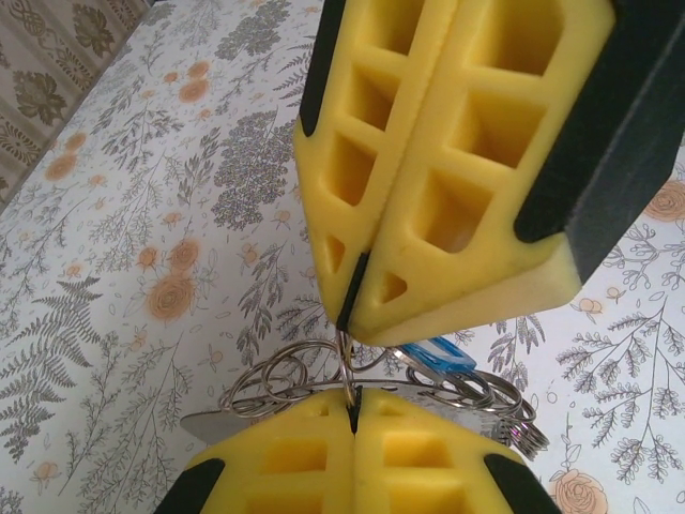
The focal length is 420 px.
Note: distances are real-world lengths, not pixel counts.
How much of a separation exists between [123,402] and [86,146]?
33.9 centimetres

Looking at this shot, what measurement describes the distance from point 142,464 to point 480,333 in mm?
255

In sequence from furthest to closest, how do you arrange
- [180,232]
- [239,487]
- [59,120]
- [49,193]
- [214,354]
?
[59,120], [49,193], [180,232], [214,354], [239,487]

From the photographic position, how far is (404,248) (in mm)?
63

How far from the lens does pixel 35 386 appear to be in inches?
13.65

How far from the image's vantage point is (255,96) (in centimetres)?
47.6

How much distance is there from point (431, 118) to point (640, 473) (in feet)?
0.880

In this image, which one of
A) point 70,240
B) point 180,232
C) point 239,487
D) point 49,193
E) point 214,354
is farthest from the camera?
point 49,193

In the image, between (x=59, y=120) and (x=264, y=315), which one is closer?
(x=264, y=315)

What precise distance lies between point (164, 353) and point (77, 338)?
92 millimetres

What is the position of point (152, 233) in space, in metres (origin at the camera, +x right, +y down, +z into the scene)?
(-0.189, -0.023, 0.404)

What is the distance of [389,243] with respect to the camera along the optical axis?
65 mm

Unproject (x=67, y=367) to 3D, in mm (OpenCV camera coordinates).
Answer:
(-235, 93, 348)

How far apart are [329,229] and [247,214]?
1.079 ft

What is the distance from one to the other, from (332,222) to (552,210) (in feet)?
0.120

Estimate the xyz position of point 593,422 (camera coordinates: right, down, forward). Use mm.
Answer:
(148, 99, 247)

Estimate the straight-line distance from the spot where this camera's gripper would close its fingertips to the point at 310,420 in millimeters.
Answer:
20

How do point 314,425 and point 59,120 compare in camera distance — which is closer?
point 314,425

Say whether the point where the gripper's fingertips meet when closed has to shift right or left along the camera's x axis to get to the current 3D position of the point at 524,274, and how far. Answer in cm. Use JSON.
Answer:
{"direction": "right", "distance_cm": 2.1}

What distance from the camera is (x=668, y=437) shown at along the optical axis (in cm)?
23.5

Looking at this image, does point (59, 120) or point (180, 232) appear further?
point (59, 120)

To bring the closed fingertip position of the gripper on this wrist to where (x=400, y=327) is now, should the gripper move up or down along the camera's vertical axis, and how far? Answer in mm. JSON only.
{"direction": "up", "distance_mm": 23}

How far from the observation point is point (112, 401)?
0.324m

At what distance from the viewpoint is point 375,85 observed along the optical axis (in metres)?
0.071

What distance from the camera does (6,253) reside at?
17.21 inches

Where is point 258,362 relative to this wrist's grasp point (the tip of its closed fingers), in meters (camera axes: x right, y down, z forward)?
(-0.068, 0.045, 0.220)

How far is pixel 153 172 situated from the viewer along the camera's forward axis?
450 millimetres
